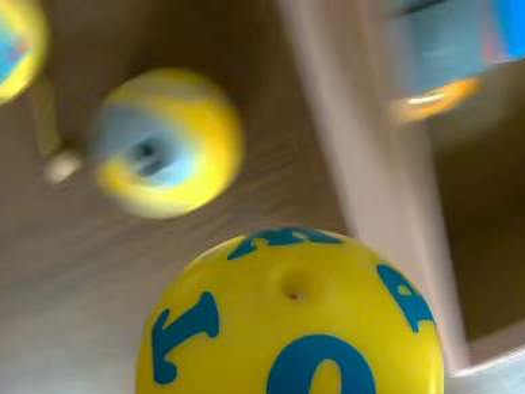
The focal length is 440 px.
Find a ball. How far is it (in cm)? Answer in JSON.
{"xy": [290, 373], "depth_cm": 6.2}
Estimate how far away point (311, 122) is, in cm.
22.6
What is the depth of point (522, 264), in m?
0.219
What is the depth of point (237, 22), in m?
0.202
